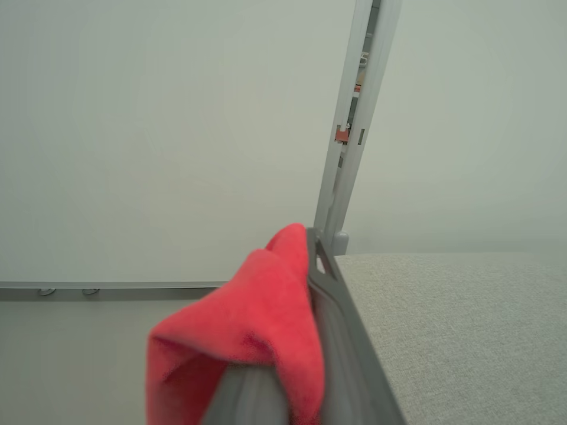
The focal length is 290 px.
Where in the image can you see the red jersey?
[247, 319]

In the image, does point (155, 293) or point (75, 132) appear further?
point (155, 293)

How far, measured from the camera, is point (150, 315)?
723mm

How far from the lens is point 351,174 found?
0.668 metres

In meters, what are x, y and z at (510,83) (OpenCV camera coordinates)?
(0.509, -0.290, 0.614)

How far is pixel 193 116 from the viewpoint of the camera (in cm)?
55.9

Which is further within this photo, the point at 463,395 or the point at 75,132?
the point at 75,132

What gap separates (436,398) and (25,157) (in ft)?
2.427

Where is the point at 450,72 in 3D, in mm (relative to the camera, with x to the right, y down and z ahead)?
(351, -296, 588)

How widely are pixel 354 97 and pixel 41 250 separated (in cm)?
75.5

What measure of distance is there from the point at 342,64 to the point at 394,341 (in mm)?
497

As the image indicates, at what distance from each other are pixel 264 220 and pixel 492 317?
0.472 meters

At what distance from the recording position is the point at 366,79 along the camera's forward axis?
22.77 inches

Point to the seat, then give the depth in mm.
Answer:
(506, 319), 327 mm

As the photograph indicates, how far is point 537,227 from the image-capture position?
827 mm

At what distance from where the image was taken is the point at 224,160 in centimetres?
60.7

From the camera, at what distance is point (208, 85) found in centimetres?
53.8

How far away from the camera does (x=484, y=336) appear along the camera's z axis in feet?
0.999

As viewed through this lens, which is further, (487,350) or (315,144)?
(315,144)
